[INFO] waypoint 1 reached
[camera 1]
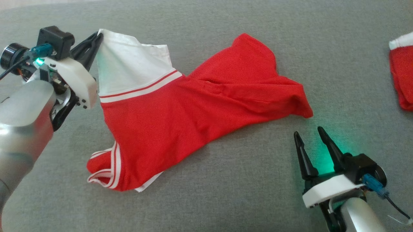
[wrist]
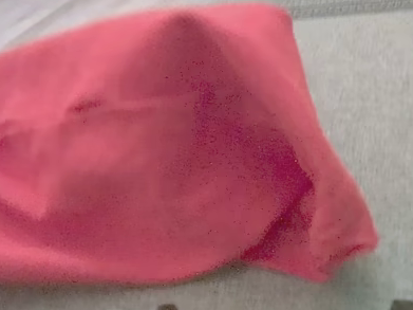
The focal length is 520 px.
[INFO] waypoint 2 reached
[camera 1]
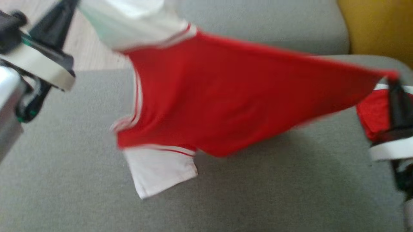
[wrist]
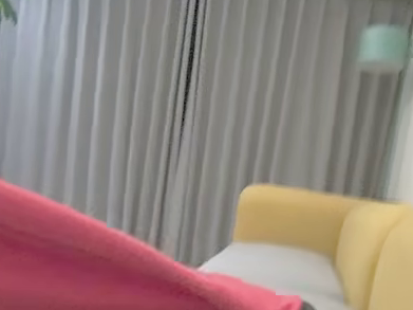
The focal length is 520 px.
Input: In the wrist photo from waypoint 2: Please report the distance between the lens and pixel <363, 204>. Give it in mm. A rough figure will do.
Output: 2535 millimetres.
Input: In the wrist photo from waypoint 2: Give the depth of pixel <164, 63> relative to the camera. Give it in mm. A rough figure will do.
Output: Depth: 3902 millimetres.
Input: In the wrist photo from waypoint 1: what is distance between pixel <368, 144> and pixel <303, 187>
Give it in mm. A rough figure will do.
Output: approx 52 millimetres
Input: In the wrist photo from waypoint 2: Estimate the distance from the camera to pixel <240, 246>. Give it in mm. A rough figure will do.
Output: About 2575 millimetres from the camera.
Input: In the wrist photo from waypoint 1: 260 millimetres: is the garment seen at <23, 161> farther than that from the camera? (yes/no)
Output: no
